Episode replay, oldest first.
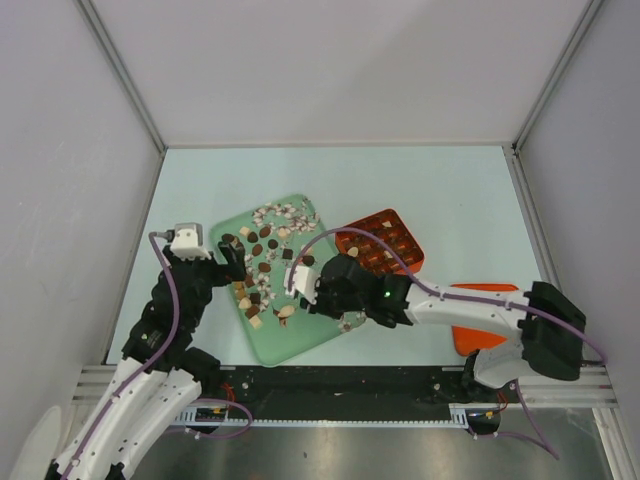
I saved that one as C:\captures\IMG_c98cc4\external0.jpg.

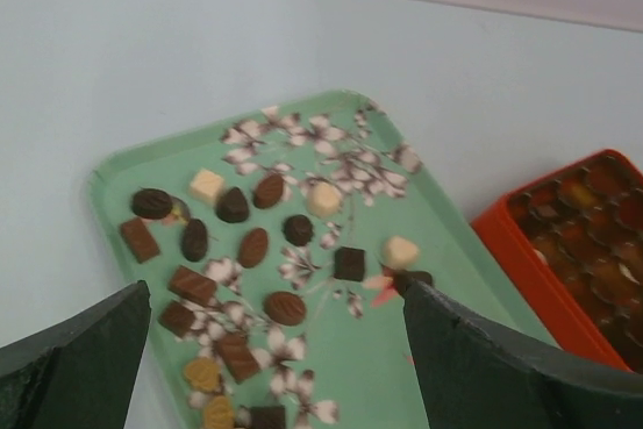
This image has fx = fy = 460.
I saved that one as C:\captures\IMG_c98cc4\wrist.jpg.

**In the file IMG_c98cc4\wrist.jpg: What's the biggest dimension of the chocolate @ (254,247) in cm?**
3.5 centimeters

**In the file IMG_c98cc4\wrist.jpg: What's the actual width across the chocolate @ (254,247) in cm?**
2.3 centimeters

